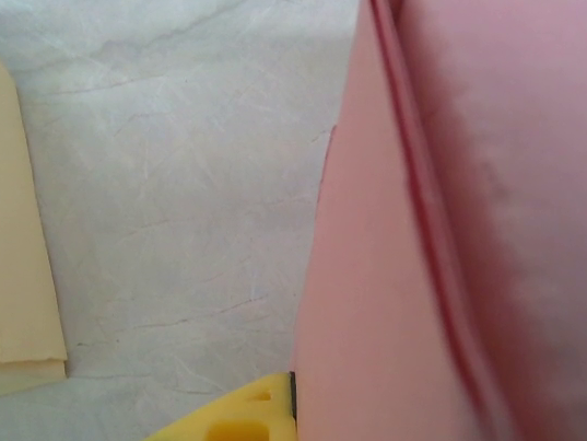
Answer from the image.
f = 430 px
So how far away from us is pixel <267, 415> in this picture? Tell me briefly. Somewhere near 70 mm.
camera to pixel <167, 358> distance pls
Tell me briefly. Maybe 137 mm.
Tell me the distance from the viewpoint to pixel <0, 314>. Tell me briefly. Roughly 100 mm from the viewpoint.
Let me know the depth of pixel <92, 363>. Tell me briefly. 135 mm from the camera.
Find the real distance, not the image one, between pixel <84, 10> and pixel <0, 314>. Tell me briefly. Roughly 125 mm.
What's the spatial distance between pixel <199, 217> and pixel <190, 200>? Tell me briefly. My estimate is 7 mm.
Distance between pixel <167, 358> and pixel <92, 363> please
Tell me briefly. Close to 23 mm.
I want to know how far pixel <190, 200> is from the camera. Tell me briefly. 153 mm from the camera.
